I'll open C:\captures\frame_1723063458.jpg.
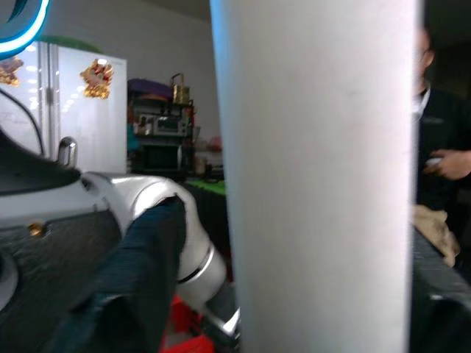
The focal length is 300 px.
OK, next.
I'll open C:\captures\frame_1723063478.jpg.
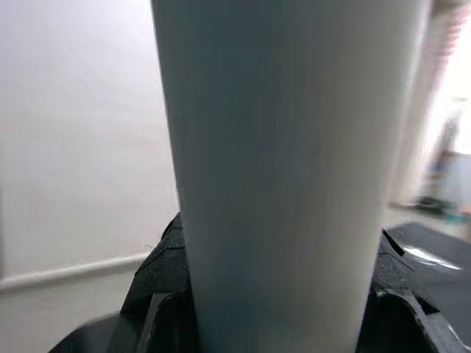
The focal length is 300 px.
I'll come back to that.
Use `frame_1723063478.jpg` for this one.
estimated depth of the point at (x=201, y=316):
62mm.
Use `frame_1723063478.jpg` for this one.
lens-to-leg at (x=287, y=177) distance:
57mm.
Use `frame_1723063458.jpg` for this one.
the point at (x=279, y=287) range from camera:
60mm.
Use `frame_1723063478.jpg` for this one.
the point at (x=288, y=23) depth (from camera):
49mm.
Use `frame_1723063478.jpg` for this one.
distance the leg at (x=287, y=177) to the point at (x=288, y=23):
27mm.
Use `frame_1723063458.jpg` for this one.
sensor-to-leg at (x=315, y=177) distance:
53mm.
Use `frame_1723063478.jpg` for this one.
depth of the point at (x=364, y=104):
56mm.
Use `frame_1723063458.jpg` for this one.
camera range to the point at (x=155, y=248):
73mm.
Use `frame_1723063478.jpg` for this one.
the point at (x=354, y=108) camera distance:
55mm.
